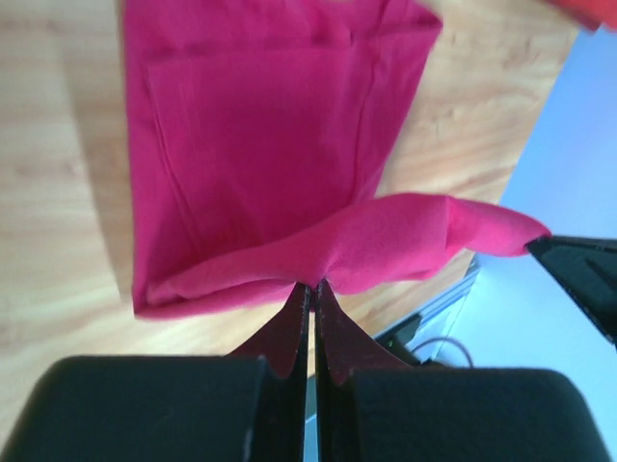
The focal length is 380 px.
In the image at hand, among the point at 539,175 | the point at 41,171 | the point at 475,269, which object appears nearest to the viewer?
the point at 41,171

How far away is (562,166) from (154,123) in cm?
66.3

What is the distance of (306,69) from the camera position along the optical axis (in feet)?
0.833

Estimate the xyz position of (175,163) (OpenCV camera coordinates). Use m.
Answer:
(-0.086, -0.043, 0.231)

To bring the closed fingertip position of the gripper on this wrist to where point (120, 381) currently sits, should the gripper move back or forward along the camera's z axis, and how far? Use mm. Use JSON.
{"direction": "back", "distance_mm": 118}

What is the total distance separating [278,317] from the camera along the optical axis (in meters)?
0.100

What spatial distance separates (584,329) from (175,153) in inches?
31.12

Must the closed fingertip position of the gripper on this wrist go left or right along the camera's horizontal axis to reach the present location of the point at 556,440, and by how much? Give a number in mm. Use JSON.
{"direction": "right", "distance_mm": 20}

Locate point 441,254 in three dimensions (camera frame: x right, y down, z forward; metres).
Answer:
(0.066, 0.011, 0.197)

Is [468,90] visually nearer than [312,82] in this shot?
No

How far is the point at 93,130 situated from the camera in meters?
0.198

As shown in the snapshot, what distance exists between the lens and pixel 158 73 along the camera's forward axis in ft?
0.648

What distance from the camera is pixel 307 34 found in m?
0.241

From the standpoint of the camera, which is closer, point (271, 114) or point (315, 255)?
point (315, 255)

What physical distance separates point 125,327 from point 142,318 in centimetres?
1.9

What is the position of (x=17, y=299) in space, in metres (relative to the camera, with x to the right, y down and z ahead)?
(-0.175, 0.039, 0.219)

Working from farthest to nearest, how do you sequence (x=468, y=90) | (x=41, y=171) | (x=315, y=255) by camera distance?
1. (x=468, y=90)
2. (x=41, y=171)
3. (x=315, y=255)

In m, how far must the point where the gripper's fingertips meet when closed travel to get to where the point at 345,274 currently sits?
0.015

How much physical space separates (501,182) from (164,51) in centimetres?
59.0

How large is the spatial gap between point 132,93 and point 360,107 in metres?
0.173

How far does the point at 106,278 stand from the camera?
0.249 metres

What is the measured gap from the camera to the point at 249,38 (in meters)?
0.219

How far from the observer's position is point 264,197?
0.287 metres

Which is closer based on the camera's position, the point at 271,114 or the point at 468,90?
the point at 271,114

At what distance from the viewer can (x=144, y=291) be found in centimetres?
26.6

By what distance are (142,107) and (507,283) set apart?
0.784 metres

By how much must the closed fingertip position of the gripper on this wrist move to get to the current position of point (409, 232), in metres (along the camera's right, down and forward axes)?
(0.045, -0.021, 0.025)
